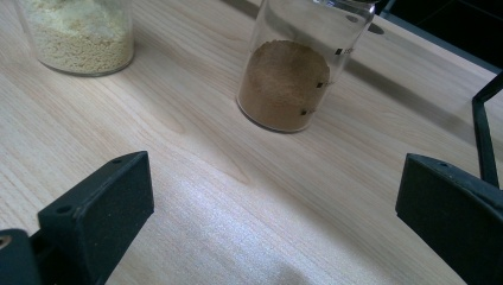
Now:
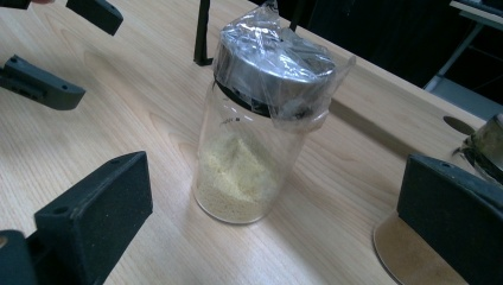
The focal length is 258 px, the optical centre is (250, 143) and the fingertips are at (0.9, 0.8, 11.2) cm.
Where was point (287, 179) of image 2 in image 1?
[150, 43]
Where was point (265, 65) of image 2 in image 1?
out of view
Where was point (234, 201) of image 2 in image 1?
[58, 35]
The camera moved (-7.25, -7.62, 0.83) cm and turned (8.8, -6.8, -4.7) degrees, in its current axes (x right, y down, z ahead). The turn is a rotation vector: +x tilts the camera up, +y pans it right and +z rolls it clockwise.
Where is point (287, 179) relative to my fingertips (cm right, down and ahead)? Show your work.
Match in image 1: (150, 43)
Lens distortion: small
With the camera's turn undone = (150, 43) rotated by (-8.8, 6.8, 4.7) degrees = (194, 83)
Disparity in y = 83 - 179 = -96 px
Pixels from centre = 83 - 143 = -60 px
Depth = (focal length × move down - pixels from centre × move ahead) / disparity = (258 × (-7.62) - (-60) × 0.83) / (-96) = (-1965.96 - (-49.8)) / (-96) = -1916.16 / (-96) = 20.0 cm
Right of the camera = (x - centre x) × depth / focal length = (287 - 250) × 20.0 / 258 = 2.9 cm
Down from the camera = (y - centre y) × depth / focal length = (179 - 143) × 20.0 / 258 = 2.8 cm
From the fingertips = (right, down, depth) - fingertips = (2.9, 2.8, 20.0) - (0.9, 0.8, 11.2) = (2.0, 2.0, 8.8) cm
Would closing now pinch that exact spot? no
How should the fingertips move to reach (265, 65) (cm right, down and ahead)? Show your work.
Match in image 1: out of view, so can't triangulate
Estimated depth ≈ 10.1 cm
Right of the camera = (x - centre x) × depth / focal length = (265 - 250) × 10.1 / 258 = 0.6 cm
Down from the camera = (y - centre y) × depth / focal length = (65 - 143) × 10.1 / 258 = -3.1 cm
From the fingertips = (right, down, depth) - fingertips = (0.6, -3.1, 10.1) - (0.9, 0.8, 11.2) = (-0.3, -3.9, -1.1) cm
Would closing now pinch that exact spot? no
